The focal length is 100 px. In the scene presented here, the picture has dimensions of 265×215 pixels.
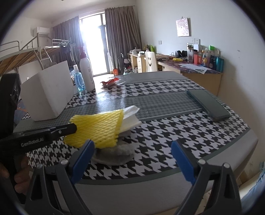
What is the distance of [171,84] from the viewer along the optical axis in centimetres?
38.2

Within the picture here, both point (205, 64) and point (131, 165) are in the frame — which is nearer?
point (131, 165)

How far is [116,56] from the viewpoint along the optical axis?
3.240m

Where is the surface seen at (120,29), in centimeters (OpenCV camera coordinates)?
(-42.8, -296.9, 269.3)

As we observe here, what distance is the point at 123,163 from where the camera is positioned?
139mm

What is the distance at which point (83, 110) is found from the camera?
11.10 inches

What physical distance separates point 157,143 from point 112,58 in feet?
12.359

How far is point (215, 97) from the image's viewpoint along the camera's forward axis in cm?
25.4

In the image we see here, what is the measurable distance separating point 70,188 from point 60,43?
3.307 metres

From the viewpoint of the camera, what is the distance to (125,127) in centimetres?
16.7

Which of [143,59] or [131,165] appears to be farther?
[143,59]

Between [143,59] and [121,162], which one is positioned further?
[143,59]

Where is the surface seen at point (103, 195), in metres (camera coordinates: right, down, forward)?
(-0.041, 0.113, 0.100)

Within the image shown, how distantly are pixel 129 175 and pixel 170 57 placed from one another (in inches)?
53.72

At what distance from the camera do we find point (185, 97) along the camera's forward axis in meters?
0.288

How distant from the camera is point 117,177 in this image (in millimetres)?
124

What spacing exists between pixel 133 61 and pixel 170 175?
2725 mm
